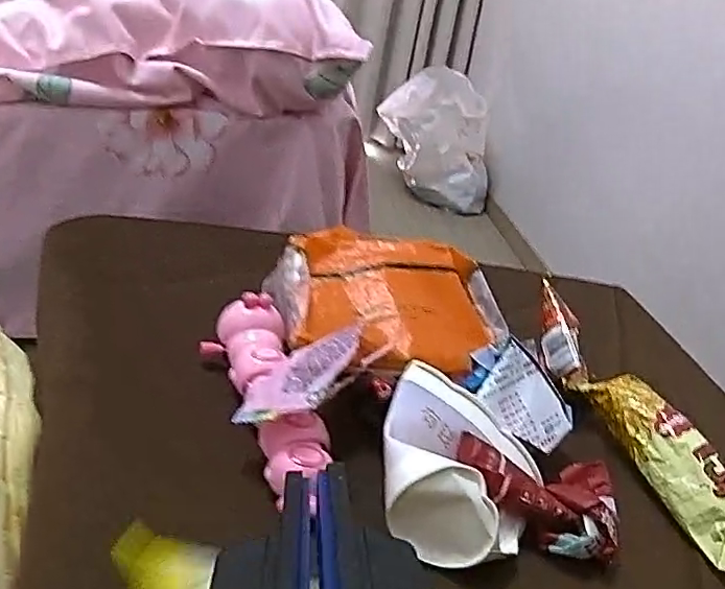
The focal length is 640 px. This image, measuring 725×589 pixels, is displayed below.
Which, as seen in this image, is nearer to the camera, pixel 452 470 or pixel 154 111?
pixel 452 470

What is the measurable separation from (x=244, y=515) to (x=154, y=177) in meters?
0.387

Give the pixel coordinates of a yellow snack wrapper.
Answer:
(161,576)

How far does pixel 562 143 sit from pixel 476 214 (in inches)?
17.45

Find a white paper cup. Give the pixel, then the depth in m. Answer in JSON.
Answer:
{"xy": [443, 486], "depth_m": 0.262}

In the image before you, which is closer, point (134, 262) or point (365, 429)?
point (365, 429)

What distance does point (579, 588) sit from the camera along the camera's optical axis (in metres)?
0.282

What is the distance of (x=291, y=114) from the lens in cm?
56.5

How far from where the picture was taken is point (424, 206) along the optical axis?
200.1 cm

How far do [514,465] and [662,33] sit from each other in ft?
4.088

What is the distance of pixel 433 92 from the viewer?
76.68 inches

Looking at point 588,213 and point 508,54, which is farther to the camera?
point 508,54

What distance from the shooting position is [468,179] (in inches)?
77.42

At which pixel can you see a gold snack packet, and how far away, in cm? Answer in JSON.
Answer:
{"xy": [678, 475], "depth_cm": 34.1}

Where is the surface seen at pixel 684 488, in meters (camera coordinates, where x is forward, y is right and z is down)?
(0.334, 0.193, 0.110)

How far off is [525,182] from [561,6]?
53.5 centimetres

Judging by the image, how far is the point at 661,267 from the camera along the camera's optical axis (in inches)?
48.08

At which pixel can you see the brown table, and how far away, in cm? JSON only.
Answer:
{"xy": [124, 319], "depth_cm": 37.0}

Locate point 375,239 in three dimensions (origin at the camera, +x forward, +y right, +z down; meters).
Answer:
(0.439, 0.009, -0.038)

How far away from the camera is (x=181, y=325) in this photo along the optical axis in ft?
1.249

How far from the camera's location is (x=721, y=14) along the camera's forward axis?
3.294 feet

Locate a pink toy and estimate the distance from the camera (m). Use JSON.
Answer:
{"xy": [254, 338], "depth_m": 0.345}

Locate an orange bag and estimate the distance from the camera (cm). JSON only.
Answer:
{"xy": [386, 298], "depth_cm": 40.3}
